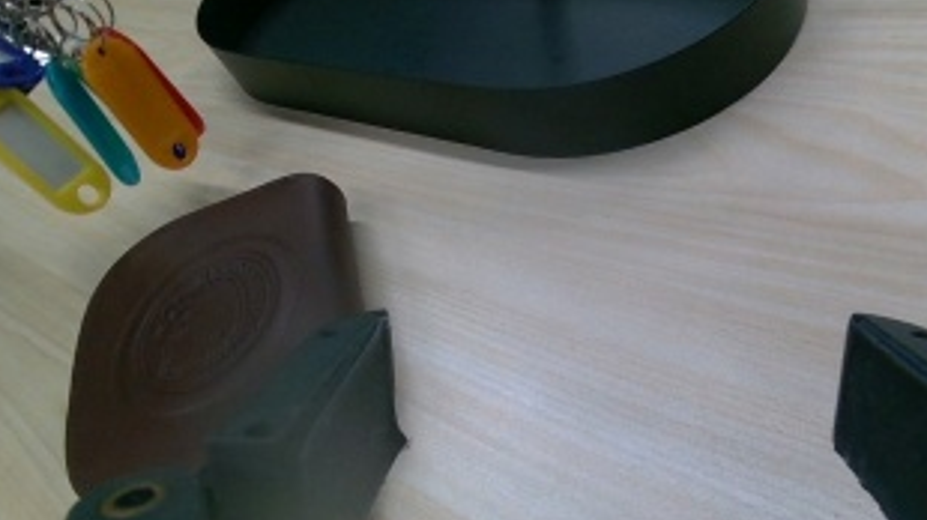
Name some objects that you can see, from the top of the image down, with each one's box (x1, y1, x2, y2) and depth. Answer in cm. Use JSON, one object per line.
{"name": "plastic key tag", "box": [81, 30, 200, 170], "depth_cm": 21.7}
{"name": "plastic key tag", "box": [45, 57, 141, 185], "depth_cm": 21.6}
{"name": "brown leather wallet", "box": [66, 173, 362, 496], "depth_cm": 18.6}

